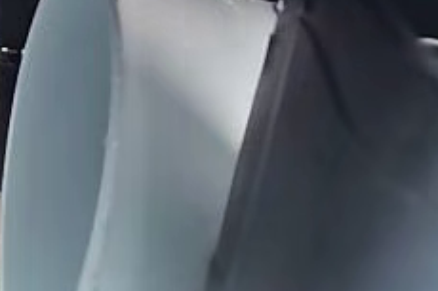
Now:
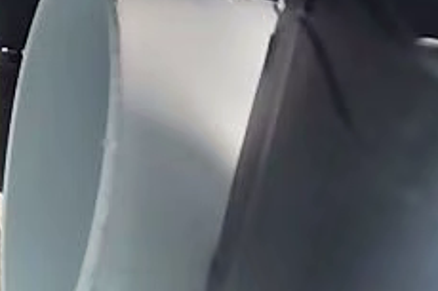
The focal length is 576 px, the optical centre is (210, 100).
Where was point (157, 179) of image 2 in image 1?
moved
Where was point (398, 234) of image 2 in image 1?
on the gripper
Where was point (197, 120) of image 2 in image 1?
moved
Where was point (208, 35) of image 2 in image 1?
moved
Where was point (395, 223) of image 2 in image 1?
on the gripper
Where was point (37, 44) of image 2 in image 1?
moved
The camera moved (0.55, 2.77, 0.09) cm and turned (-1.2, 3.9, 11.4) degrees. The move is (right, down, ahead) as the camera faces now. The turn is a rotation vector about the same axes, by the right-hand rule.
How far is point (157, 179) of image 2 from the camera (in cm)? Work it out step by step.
Same point in image 1: it moved, so can't triangulate
Depth ≈ 8.6 cm
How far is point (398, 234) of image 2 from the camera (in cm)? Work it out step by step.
Same point in image 1: it moves with the camera, so can't triangulate
Depth ≈ 5.7 cm
